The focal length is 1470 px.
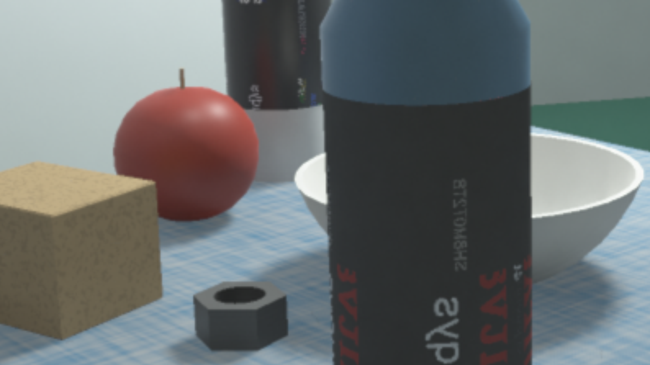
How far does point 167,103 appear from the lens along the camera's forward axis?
0.72 metres

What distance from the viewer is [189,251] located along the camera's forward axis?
0.69 metres

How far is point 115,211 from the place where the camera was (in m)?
0.60

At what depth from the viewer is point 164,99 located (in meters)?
0.72

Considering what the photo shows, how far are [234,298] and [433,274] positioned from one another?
0.495 ft

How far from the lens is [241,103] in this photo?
2.636 feet

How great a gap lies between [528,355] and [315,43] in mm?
342

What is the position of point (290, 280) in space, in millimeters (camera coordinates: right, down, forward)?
(-15, 43, 647)

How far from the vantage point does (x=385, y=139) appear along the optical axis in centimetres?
45.1

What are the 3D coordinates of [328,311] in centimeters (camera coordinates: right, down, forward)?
(0.1, 5.3, 60.8)

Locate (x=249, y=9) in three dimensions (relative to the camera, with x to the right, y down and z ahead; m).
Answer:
(-0.040, -0.092, 0.785)

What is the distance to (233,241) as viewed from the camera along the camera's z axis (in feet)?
2.32

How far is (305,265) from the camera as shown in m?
0.67

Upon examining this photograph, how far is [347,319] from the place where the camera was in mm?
479
